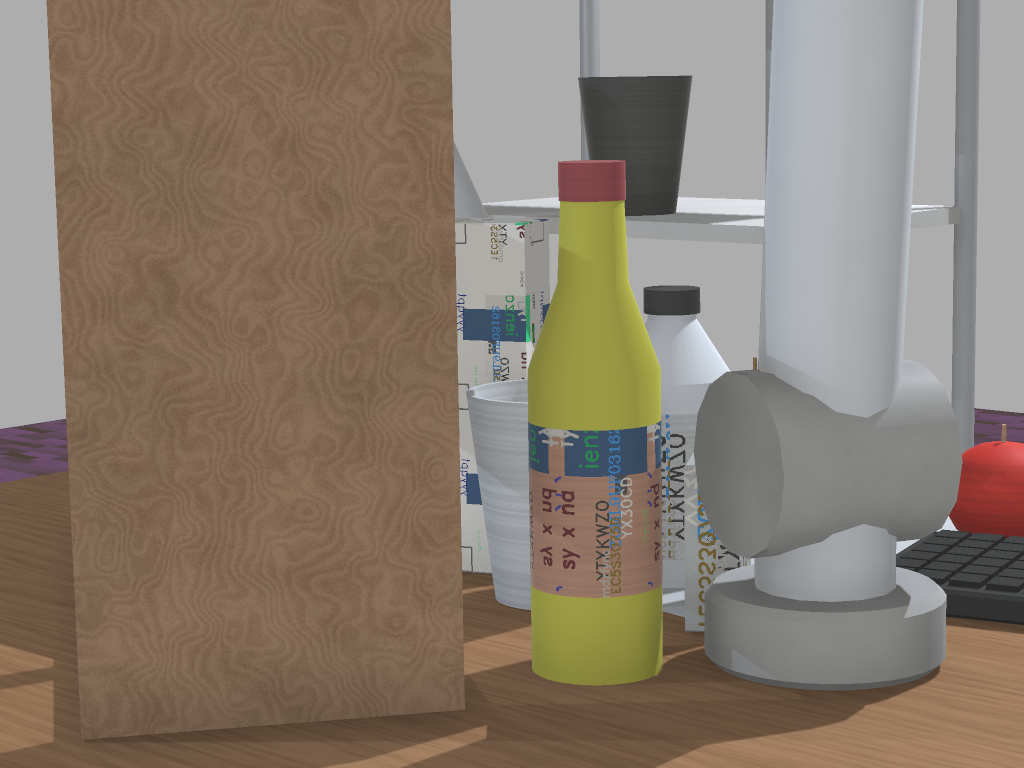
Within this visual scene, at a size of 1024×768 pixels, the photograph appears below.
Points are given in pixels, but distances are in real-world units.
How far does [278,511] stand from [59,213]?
0.494 ft

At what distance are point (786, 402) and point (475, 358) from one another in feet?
0.85

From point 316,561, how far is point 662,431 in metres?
0.28

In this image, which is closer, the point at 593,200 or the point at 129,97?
the point at 129,97

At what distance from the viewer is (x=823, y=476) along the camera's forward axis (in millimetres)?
916

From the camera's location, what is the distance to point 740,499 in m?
0.95

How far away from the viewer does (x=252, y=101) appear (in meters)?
0.85

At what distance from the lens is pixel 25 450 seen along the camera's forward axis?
582.5 centimetres

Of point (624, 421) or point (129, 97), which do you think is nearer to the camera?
point (129, 97)

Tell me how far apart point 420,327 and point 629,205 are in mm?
432

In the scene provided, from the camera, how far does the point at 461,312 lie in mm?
1139

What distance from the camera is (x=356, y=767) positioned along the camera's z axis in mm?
838

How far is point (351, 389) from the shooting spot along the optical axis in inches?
34.60

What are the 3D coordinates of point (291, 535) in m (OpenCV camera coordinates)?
(-0.092, 0.063, 0.882)

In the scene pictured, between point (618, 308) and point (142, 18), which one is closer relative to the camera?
point (142, 18)

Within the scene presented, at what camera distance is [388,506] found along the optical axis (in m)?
0.89

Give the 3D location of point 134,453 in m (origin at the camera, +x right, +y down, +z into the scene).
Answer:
(-0.154, 0.028, 0.864)

